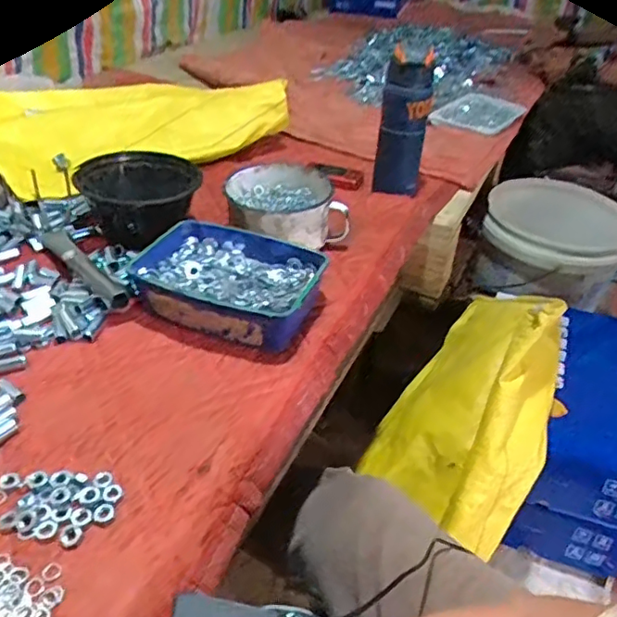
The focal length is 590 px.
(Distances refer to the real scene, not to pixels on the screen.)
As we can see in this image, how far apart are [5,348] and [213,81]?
957mm

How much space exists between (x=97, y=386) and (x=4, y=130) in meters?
0.66

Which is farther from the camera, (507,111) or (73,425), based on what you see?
(507,111)

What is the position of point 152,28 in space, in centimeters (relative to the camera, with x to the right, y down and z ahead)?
(-40.8, -73.3, 154.7)

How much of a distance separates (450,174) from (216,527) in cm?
84.2

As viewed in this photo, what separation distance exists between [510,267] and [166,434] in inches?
35.91

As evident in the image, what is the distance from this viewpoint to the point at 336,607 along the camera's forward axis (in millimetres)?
609

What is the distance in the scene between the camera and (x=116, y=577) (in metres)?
0.45

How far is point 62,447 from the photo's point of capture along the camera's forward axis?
539 millimetres

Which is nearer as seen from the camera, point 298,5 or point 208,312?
point 208,312

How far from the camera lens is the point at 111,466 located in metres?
0.53

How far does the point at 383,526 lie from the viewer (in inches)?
24.13

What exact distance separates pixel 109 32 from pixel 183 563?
135.9cm

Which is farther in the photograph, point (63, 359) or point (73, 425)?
point (63, 359)

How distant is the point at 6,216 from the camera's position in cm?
82.0

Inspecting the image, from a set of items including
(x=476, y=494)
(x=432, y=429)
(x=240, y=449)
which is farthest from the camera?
(x=432, y=429)

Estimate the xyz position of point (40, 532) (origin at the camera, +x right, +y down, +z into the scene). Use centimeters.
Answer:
(-21.4, 17.9, 47.2)

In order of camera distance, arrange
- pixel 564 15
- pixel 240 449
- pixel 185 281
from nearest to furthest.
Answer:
pixel 240 449, pixel 185 281, pixel 564 15

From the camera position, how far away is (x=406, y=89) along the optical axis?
34.55 inches

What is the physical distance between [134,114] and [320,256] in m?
0.55

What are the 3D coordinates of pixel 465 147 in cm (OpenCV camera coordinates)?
(29.1, -29.8, 109.6)

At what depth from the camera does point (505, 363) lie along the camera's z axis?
32.46 inches

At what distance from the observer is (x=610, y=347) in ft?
3.42
